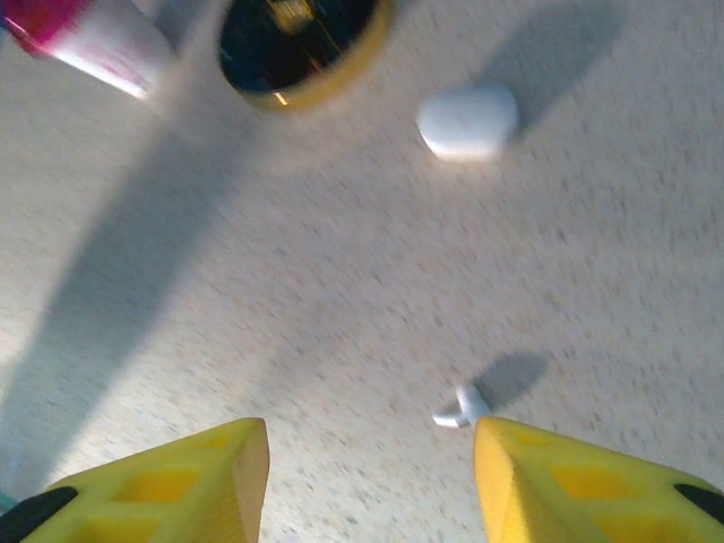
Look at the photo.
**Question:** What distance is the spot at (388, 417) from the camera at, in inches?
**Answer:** 10.7

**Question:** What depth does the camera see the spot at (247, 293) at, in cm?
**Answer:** 33.3

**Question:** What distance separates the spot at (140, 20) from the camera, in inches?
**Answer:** 15.1

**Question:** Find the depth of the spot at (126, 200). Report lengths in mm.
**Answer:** 411

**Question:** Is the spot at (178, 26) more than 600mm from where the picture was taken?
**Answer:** no

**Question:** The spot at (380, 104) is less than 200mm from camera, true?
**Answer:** no

